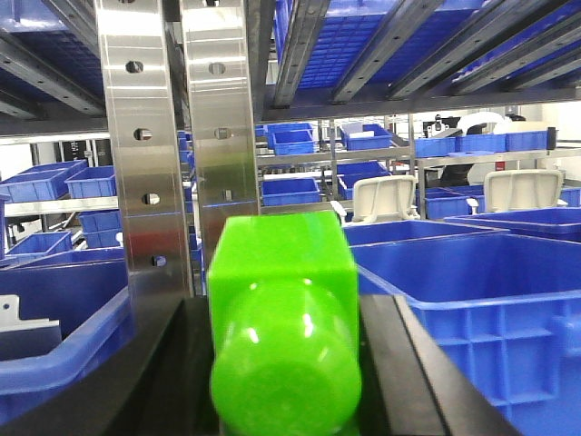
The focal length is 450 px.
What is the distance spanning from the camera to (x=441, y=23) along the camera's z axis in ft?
2.335

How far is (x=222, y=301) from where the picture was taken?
0.288ft

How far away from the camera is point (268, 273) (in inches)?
3.42

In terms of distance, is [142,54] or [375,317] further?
[142,54]

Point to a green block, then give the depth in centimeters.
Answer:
[282,355], 7.7 centimeters

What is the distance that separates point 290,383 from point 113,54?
285mm

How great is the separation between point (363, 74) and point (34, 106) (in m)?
0.697

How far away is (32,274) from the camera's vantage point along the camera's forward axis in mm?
729

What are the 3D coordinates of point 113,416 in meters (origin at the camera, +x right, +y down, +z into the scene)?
(-0.025, 0.033, 0.068)

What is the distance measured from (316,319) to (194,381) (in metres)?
0.029

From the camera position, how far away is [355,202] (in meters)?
2.439

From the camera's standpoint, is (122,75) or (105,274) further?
(105,274)

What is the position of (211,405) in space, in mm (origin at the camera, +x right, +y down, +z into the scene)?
(-14, 42, 91)

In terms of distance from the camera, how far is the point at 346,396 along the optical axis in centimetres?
7.8

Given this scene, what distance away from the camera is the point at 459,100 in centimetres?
114.3

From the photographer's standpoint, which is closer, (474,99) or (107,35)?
(107,35)

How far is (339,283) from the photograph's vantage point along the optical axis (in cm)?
8.8

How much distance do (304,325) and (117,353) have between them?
3.7cm
